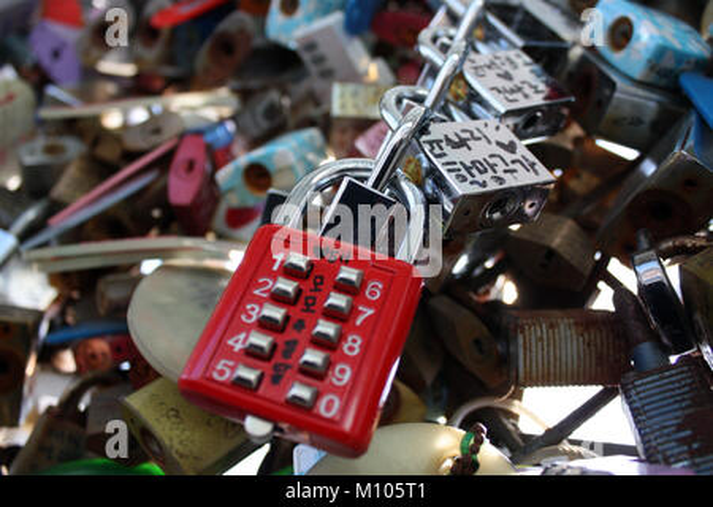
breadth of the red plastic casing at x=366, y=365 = 55 mm
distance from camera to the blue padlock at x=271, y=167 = 373 mm
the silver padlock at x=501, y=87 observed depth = 328 mm
